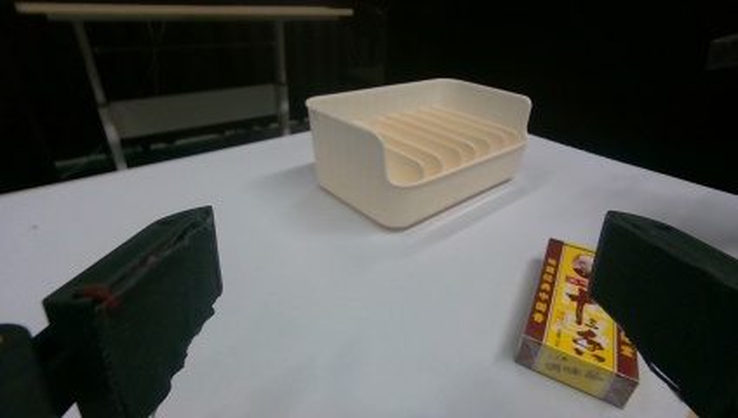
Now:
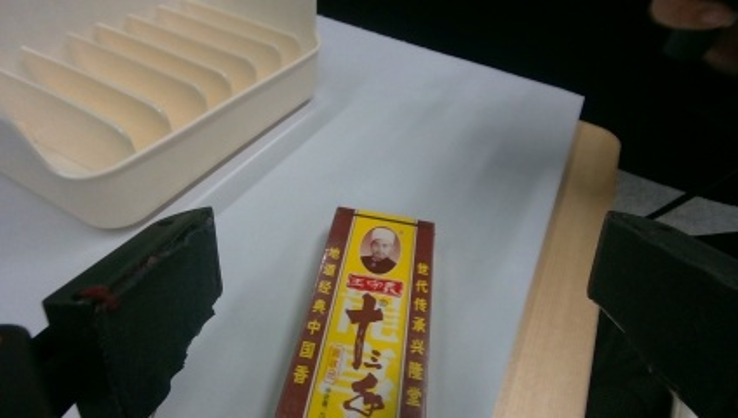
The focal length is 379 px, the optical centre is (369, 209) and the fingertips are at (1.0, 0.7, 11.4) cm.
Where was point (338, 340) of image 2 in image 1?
[563, 307]
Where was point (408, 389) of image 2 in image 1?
[621, 345]
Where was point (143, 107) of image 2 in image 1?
[430, 155]
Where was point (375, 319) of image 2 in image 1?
[589, 302]
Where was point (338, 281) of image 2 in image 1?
[557, 277]
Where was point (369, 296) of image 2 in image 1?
[583, 290]
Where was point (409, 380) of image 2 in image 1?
[622, 342]
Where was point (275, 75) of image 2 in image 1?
[502, 152]
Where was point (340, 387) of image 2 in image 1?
[568, 331]
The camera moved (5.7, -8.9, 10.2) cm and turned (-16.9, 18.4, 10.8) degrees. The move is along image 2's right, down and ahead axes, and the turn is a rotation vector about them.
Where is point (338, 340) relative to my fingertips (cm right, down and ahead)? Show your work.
Match in image 1: (563, 307)
Lens distortion: small
With the camera's turn undone = (563, 307) rotated by (16.9, -18.4, -10.8) degrees = (428, 166)
Parallax in y = 166 - 340 = -174 px
Pixels from centre = 166 - 209 = -43 px
Depth = (focal length × move down - pixels from centre × move ahead) / parallax = (379 × (-8.9) - (-43) × 10.2) / (-174) = (-3373.1 - (-438.6)) / (-174) = -2934.5 / (-174) = 16.9 cm
Right of the camera = (x - centre x) × depth / focal length = (338 - 369) × 16.9 / 379 = -1.4 cm
Down from the camera = (y - centre y) × depth / focal length = (340 - 209) × 16.9 / 379 = 5.8 cm
Offset = (right, down, depth) - fingertips = (-1.4, 5.8, 16.9) - (1.0, 0.7, 11.4) = (-2.4, 5.1, 5.5) cm
Between the fingers? no
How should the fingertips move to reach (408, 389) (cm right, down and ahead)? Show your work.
Match in image 1: (621, 345)
Lens distortion: small
With the camera's turn undone = (621, 345) rotated by (16.9, -18.4, -10.8) degrees = (473, 187)
Parallax in y = 187 - 389 = -202 px
Pixels from centre = 187 - 209 = -22 px
Depth = (focal length × move down - pixels from centre × move ahead) / parallax = (379 × (-8.9) - (-22) × 10.2) / (-202) = (-3373.1 - (-224.4)) / (-202) = -3148.7 / (-202) = 15.6 cm
Right of the camera = (x - centre x) × depth / focal length = (408 - 369) × 15.6 / 379 = 1.6 cm
Down from the camera = (y - centre y) × depth / focal length = (389 - 209) × 15.6 / 379 = 7.4 cm
Offset = (right, down, depth) - fingertips = (1.6, 7.4, 15.6) - (1.0, 0.7, 11.4) = (0.6, 6.7, 4.2) cm
Between the fingers? no
